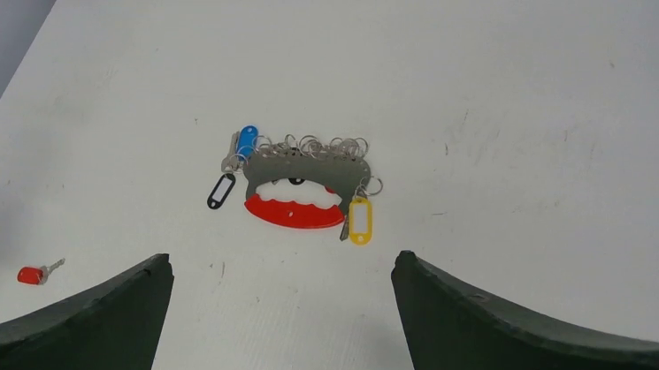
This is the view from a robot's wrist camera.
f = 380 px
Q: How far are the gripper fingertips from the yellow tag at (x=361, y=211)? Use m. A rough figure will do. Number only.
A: 0.26
